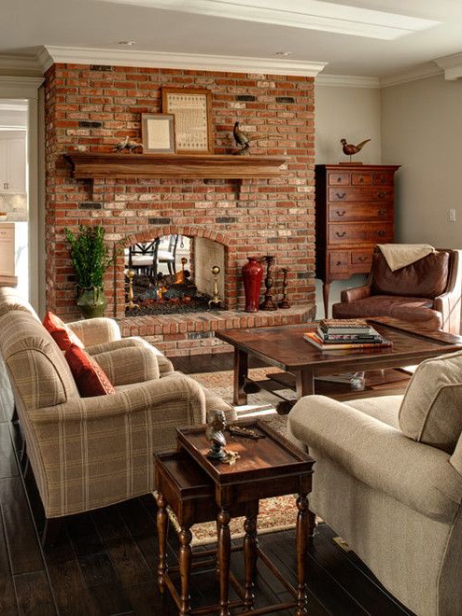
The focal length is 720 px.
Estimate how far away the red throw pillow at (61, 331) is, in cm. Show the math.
Endpoints: (50, 312), (80, 348)
Actual size ~ 21.4 cm
Size in pixels = sqrt((80 - 50)**2 + (348 - 312)**2) = 47 px
Distance from the camera = focal length * actual size / size in pixels = 720 * 21.4 / 47 = 327.8 cm
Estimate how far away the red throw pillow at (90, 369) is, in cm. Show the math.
Endpoints: (74, 344), (96, 396)
Actual size ~ 22.9 cm
Size in pixels = sqrt((96 - 74)**2 + (396 - 344)**2) = 56 px
Distance from the camera = focal length * actual size / size in pixels = 720 * 22.9 / 56 = 294.4 cm
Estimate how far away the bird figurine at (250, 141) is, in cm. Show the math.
Endpoints: (231, 136), (269, 136)
Actual size ~ 34.1 cm
Size in pixels = 269 - 231 = 38 px
Distance from the camera = focal length * actual size / size in pixels = 720 * 34.1 / 38 = 646.1 cm
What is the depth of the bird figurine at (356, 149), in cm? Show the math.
Endpoints: (339, 140), (371, 140)
Actual size ~ 31.4 cm
Size in pixels = 371 - 339 = 32 px
Distance from the camera = focal length * actual size / size in pixels = 720 * 31.4 / 32 = 706.5 cm
